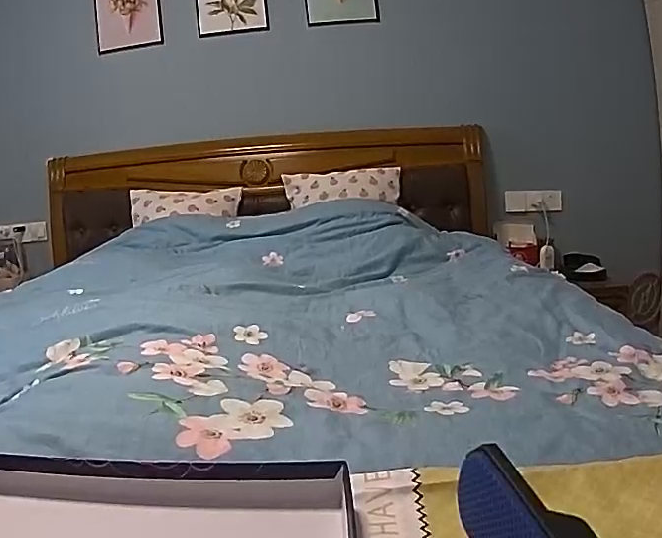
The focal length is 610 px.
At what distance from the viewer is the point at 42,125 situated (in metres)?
2.442

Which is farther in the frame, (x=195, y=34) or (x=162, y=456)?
(x=195, y=34)

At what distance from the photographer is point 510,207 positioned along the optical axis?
2.453 m

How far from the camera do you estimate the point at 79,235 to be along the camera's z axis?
2.395 metres

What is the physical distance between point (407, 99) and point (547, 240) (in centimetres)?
82.0

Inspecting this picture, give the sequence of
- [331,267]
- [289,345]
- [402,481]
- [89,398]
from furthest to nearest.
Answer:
[331,267]
[289,345]
[89,398]
[402,481]

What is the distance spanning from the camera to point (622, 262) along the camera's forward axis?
98.31 inches

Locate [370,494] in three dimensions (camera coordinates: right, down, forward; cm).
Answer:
(3.2, 15.7, 40.8)

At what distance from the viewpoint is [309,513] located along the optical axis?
0.391 m

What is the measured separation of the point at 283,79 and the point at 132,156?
2.291ft

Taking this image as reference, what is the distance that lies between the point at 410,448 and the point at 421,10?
2.132 meters

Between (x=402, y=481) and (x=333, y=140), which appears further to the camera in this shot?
(x=333, y=140)

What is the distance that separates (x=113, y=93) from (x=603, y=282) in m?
2.207

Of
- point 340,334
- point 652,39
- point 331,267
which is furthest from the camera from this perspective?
point 652,39

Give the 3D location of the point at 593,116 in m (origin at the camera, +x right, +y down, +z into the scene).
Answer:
(1.145, -0.641, 2.395)

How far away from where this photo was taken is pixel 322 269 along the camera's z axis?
178.4cm

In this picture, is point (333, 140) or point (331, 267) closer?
point (331, 267)

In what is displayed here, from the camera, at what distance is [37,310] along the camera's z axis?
1.330 meters

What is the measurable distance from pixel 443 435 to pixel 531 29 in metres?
2.172

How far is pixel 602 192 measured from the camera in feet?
8.027

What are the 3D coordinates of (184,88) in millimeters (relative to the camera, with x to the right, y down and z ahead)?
(-590, -755, 2409)

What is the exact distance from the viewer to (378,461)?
1.985ft

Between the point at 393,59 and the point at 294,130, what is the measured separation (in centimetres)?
50.7
